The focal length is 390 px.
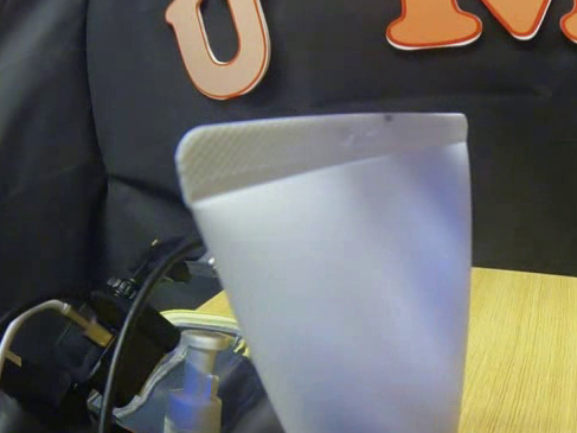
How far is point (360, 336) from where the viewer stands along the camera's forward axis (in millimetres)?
59

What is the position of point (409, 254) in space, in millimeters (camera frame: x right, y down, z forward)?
(20, 7, 60)

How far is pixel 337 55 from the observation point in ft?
1.586

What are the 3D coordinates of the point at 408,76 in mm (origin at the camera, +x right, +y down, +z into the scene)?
(137, -211, 444)

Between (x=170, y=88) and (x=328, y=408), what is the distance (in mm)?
748

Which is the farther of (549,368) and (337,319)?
(549,368)

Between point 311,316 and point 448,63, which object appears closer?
point 311,316

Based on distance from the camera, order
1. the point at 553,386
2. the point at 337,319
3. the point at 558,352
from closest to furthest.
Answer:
the point at 337,319
the point at 553,386
the point at 558,352

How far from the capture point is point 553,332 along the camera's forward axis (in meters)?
0.353

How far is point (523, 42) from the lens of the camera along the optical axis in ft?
1.103

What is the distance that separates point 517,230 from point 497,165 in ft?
0.369

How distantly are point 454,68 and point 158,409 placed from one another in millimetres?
582

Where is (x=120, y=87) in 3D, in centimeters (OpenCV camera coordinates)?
(-40.0, -35.3, 77.0)

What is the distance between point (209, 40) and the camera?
581 mm

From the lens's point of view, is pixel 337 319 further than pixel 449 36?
No

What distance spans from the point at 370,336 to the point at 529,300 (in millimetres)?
494

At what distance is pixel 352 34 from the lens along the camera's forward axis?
0.457 metres

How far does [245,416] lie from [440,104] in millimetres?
469

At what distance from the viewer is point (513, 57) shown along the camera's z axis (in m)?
0.353

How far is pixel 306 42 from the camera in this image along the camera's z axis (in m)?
0.498

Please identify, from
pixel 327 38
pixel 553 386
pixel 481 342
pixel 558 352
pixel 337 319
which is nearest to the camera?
pixel 337 319

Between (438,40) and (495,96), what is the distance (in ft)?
0.346

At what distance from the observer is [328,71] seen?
502 mm
